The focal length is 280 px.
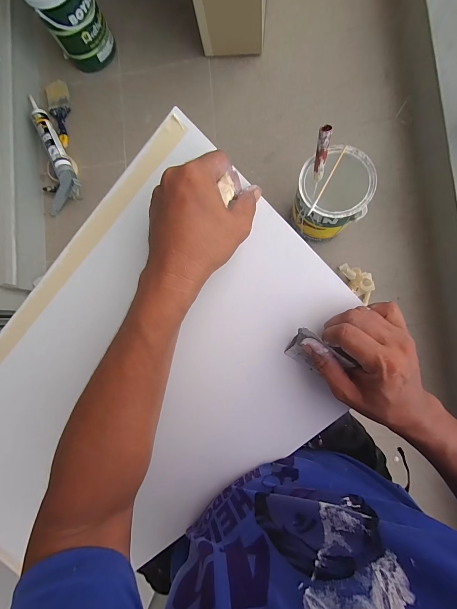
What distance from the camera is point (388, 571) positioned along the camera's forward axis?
19.6 centimetres

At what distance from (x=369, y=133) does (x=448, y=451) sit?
862mm

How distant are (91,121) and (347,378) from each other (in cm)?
110.1

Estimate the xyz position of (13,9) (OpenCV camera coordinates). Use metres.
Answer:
(-0.657, -0.901, 0.845)

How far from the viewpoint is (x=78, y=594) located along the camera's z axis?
0.193 metres

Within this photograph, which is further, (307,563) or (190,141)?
(190,141)

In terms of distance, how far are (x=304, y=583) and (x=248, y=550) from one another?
0.237 ft

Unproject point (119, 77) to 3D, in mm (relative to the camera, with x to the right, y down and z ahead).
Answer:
(-363, -756, 918)

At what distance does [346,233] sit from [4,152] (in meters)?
1.016

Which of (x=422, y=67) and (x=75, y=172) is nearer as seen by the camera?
(x=422, y=67)

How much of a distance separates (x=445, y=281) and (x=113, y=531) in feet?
2.764

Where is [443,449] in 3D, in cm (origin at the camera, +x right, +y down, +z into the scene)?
(20.8, 14.0, 26.7)

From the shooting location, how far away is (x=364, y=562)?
0.207 meters

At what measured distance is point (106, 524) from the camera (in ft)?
0.811

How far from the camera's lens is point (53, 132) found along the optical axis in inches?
34.34

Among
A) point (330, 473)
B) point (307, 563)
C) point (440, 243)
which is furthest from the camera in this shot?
point (440, 243)

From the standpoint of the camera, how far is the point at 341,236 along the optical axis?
2.622 ft

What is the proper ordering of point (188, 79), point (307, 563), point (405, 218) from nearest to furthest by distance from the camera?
point (307, 563)
point (405, 218)
point (188, 79)

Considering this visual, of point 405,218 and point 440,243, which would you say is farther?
point 405,218

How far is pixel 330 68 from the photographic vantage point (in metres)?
0.846

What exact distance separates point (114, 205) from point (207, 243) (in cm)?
15.4

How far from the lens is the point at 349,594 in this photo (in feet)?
0.624

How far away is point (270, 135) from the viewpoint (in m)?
0.845
